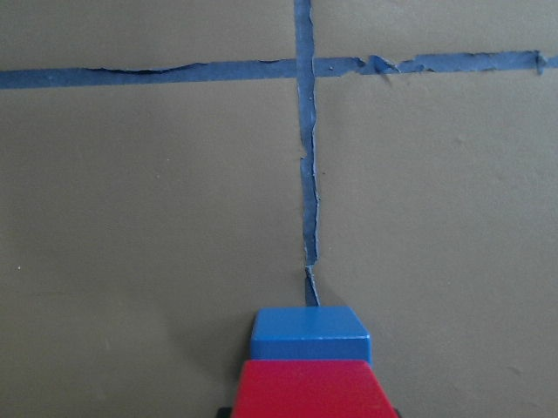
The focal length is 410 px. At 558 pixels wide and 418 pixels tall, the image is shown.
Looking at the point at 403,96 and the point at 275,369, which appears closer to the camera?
the point at 275,369

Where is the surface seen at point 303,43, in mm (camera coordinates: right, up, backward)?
(13, 89, -214)

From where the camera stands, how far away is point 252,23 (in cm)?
21.4

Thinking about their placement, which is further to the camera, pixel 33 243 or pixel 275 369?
pixel 33 243

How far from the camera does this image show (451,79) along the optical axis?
0.215 meters

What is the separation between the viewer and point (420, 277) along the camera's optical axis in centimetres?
21.6

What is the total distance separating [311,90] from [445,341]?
0.498 feet

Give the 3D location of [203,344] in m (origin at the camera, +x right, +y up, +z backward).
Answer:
(-0.040, -0.071, -0.215)

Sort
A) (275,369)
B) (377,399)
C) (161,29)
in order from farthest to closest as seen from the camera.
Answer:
(161,29) → (275,369) → (377,399)

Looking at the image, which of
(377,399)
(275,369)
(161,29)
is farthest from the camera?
(161,29)

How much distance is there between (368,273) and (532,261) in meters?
0.088

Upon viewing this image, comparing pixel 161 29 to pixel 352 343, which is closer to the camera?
pixel 352 343

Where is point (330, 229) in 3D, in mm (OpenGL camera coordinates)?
(27, -10, -215)

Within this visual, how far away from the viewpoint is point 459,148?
215 millimetres

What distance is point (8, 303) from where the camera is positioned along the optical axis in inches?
8.43

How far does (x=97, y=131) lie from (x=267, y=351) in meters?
0.144

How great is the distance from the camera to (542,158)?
0.216 metres

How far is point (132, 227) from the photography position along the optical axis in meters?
0.214

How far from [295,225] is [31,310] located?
0.147m

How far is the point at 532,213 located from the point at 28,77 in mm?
277

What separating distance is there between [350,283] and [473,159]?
3.65 inches

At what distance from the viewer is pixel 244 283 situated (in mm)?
215

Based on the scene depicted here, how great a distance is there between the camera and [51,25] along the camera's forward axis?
213mm
